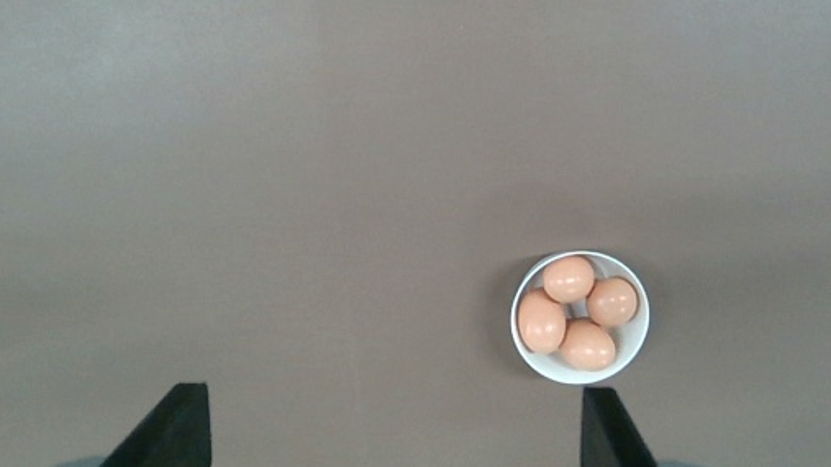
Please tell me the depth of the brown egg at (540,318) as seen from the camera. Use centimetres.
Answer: About 53.0 centimeters.
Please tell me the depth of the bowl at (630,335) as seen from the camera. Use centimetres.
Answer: About 53.7 centimeters.
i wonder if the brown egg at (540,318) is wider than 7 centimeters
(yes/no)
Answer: No.
